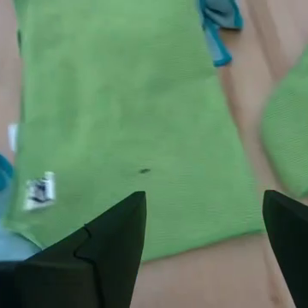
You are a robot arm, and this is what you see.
Q: With a tolerance of 0.037 metres, is the gripper pointed at the green cloth at (120, 112)?
A: Nope
Q: how far away is the green cloth at (120, 112) from the camera in this shot
A: 0.257 metres
